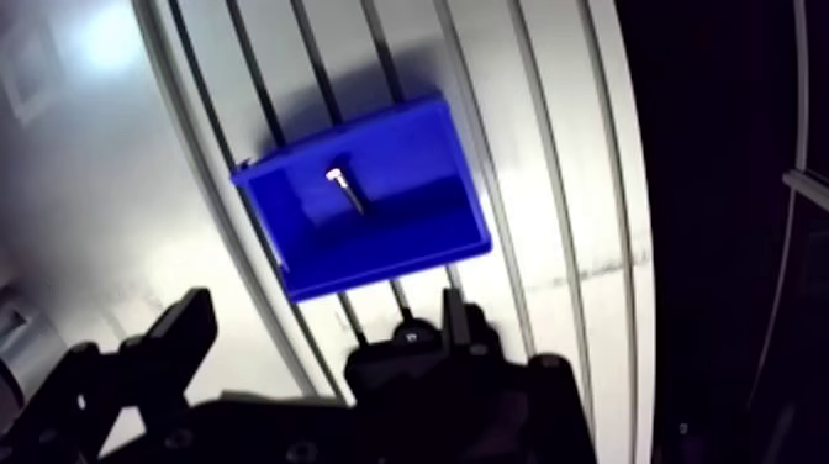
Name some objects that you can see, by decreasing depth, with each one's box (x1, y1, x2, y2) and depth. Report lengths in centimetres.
- blue plastic bin: [232, 96, 491, 301], 35.9 cm
- metal bolt: [326, 168, 365, 215], 34.9 cm
- metal bolt: [164, 429, 194, 449], 8.1 cm

